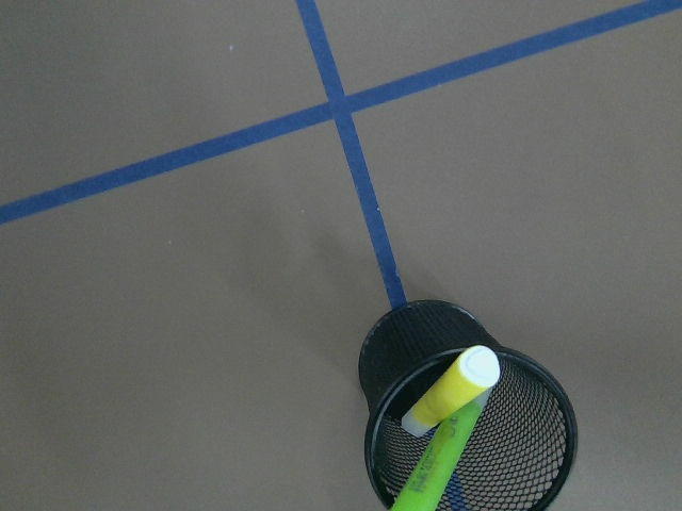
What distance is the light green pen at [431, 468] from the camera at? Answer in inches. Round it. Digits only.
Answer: 7
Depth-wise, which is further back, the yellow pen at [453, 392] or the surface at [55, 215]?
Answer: surface at [55, 215]
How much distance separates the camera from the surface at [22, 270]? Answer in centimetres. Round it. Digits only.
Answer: 29
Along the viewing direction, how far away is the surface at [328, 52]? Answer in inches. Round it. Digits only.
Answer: 11
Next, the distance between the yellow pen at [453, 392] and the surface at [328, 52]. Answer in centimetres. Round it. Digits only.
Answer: 19
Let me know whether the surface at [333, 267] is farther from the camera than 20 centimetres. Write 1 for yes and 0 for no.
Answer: 1
